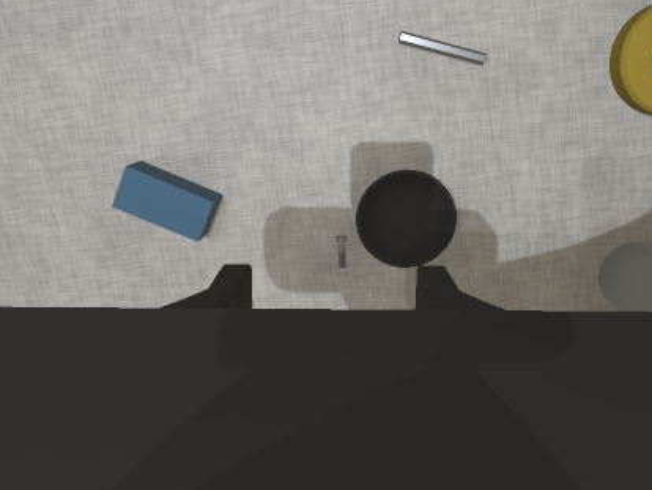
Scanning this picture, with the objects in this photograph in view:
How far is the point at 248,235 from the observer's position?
45.6 centimetres

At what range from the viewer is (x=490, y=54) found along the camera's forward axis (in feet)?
1.321

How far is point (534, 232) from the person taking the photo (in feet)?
1.455

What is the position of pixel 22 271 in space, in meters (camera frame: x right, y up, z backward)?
(-0.270, -0.022, -0.474)

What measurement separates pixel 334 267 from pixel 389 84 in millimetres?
164

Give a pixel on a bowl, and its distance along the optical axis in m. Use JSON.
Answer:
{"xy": [405, 218], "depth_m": 0.441}

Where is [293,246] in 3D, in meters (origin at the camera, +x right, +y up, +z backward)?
(-0.028, 0.000, -0.457)

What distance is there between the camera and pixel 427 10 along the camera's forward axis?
39.5 cm

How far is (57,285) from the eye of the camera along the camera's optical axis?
1.564 ft

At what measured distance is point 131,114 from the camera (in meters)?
0.429

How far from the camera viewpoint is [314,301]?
47.1 cm

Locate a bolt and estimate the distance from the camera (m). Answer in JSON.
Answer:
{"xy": [340, 246], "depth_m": 0.447}

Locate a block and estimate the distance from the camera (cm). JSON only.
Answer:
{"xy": [167, 200], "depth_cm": 41.7}

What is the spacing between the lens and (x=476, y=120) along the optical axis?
1.373 feet
